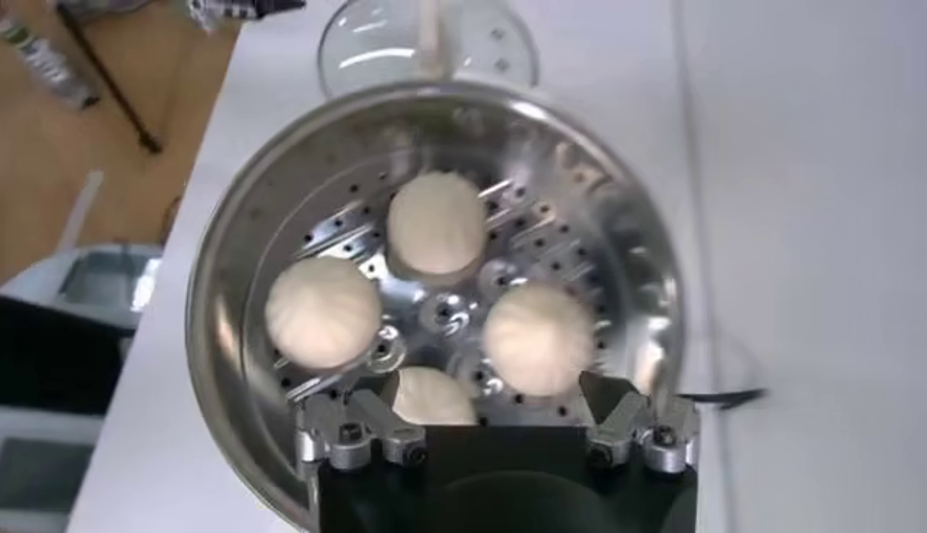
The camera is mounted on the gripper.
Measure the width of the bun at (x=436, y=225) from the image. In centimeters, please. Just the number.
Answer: 7.1
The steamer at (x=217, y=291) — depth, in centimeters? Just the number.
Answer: 29.4
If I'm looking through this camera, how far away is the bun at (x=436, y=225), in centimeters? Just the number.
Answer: 33.6
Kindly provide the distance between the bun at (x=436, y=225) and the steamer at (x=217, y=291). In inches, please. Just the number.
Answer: 5.7
